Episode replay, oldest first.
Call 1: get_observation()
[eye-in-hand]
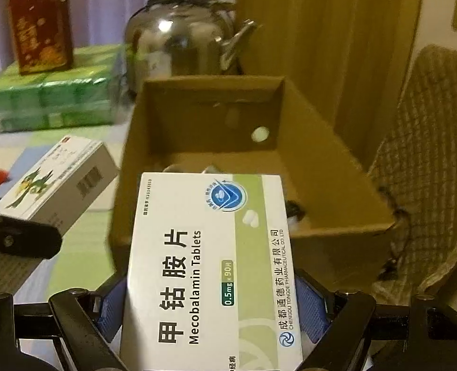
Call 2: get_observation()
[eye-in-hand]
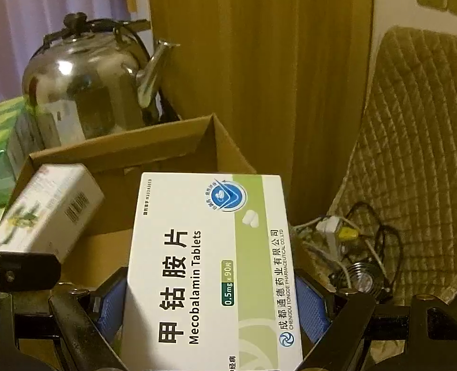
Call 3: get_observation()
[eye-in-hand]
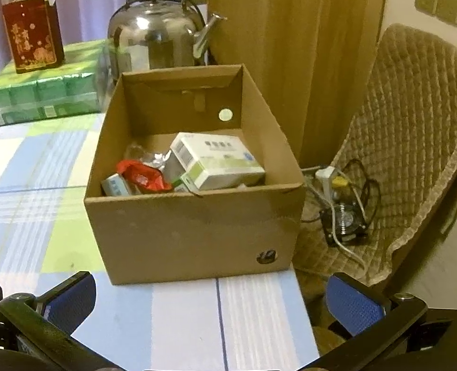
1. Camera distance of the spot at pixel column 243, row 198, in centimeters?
32.9
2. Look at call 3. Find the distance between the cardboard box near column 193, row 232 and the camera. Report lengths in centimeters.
34.7
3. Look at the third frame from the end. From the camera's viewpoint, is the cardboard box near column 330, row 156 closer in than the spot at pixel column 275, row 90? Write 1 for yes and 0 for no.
1
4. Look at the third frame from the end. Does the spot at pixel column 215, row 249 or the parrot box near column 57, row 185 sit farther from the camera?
parrot box near column 57, row 185
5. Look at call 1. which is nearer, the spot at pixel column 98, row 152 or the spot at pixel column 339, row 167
spot at pixel column 98, row 152
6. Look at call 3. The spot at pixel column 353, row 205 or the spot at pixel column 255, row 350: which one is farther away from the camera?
spot at pixel column 353, row 205
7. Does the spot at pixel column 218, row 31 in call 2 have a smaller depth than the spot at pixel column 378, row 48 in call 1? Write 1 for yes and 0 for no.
1
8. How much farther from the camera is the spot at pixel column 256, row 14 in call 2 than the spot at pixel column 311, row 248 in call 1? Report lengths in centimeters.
39.4
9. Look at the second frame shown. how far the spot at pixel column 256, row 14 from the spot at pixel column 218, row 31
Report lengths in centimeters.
8.4
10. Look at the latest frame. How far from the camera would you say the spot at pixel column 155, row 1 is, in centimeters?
70.1
